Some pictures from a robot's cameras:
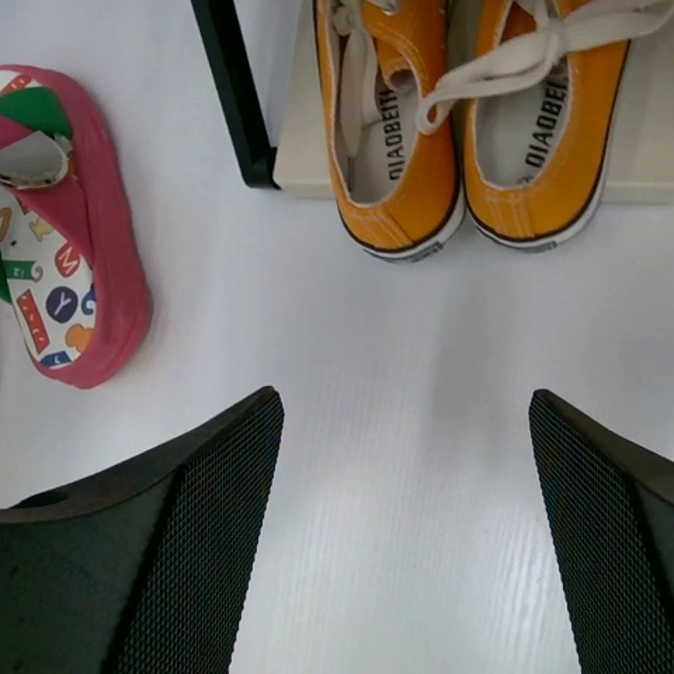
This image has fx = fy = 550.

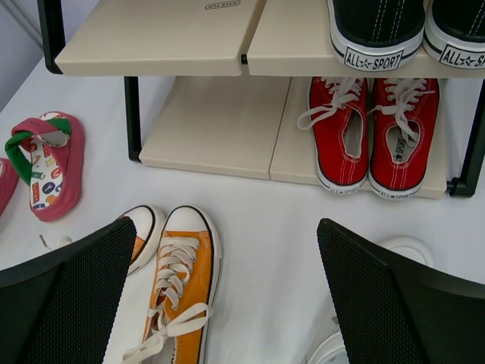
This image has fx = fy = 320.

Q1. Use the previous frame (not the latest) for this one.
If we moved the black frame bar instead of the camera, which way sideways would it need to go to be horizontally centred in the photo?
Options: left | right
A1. right

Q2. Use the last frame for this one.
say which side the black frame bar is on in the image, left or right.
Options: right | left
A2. right

